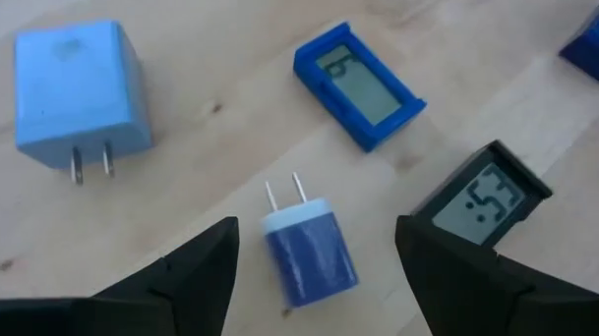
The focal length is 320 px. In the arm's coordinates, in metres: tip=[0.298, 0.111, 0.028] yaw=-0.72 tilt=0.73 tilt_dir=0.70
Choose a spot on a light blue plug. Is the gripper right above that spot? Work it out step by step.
Light blue plug: at (78, 87)
Where the gripper would land: (306, 235)
Gap right in the picture: about -0.098 m
Gap up in the picture: about 0.058 m
Picture right, in the arm's axes = (cos(yaw), sin(yaw)) = (cos(-0.72), sin(-0.72)) = (0.752, -0.659)
Picture up, in the arm's axes = (-sin(yaw), cos(yaw)) = (0.659, 0.752)
Move = gap right * picture right + gap up * picture up = -0.098 * (0.752, -0.659) + 0.058 * (0.659, 0.752) = (-0.035, 0.108) m
New position = tip + move = (0.298, 0.111) + (-0.035, 0.108) = (0.263, 0.219) m
Distance to move = sqrt((-0.035)^2 + 0.108^2) = 0.114 m
Lined up (within 0.02 m)? 0.114 >= 0.02, so no
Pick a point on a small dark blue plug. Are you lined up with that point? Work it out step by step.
Small dark blue plug: at (308, 255)
Where the gripper would land: (306, 235)
Gap right in the picture: about 0.001 m
Gap up in the picture: about -0.009 m
Picture right, in the arm's axes = (cos(yaw), sin(yaw)) = (cos(-0.72), sin(-0.72)) = (0.752, -0.659)
Picture up, in the arm's axes = (-sin(yaw), cos(yaw)) = (0.659, 0.752)
Move = gap right * picture right + gap up * picture up = 0.001 * (0.752, -0.659) + (-0.009) * (0.659, 0.752) = (-0.005, -0.007) m
New position = tip + move = (0.298, 0.111) + (-0.005, -0.007) = (0.293, 0.104) m
Distance to move = sqrt((-0.005)^2 + (-0.007)^2) = 0.009 m
Lined up (within 0.02 m)? 0.009 < 0.02, so yes
